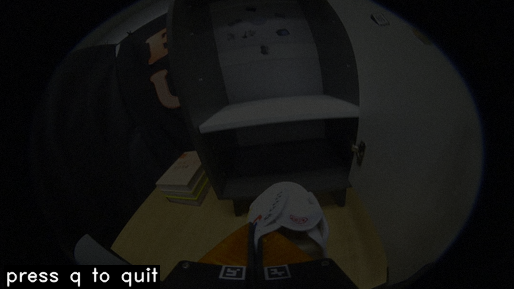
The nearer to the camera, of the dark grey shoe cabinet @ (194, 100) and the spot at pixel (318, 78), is the dark grey shoe cabinet @ (194, 100).
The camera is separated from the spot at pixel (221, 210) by 43.2 centimetres.
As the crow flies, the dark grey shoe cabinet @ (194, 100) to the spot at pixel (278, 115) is 16.7 centimetres.
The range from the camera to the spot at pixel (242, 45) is 45.1 centimetres.
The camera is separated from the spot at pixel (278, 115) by 28.2 centimetres.
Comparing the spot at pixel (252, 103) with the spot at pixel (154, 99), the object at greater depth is the spot at pixel (154, 99).
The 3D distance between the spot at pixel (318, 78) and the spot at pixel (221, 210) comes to 60.3 centimetres.
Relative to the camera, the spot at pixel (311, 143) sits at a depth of 53.3 centimetres.
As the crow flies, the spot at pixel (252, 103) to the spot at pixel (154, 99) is 61.9 centimetres.
